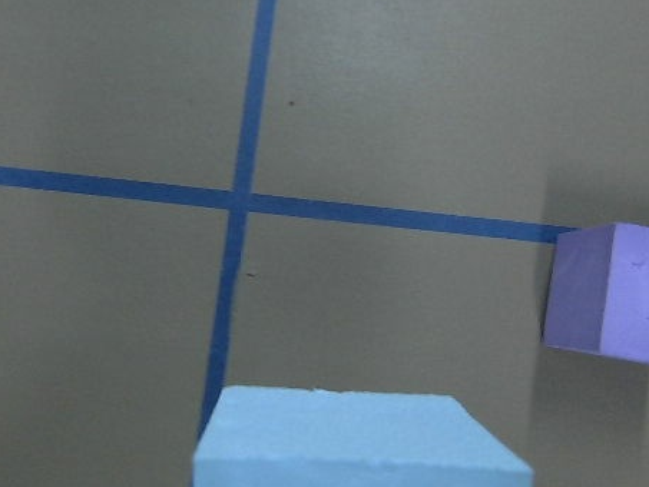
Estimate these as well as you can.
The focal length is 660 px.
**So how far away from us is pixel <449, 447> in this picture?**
12.0 centimeters

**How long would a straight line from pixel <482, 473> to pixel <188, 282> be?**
25.8 centimeters

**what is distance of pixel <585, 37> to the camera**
38.8 centimeters

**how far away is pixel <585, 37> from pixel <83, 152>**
29.1 centimeters

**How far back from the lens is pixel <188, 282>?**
34.9 centimeters

